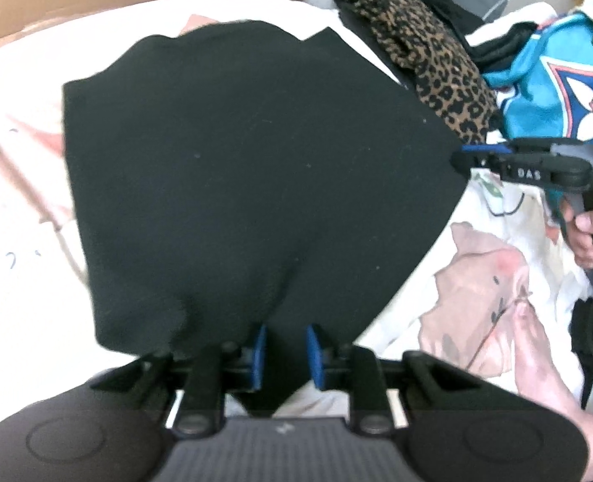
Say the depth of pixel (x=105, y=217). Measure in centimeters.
Around 15.3 cm.
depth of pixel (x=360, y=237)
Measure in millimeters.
Around 201 mm.
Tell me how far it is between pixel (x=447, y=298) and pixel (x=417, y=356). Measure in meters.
Around 0.168 m.
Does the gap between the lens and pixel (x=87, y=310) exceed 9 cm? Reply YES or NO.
YES.
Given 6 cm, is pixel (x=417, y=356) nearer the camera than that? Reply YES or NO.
NO.
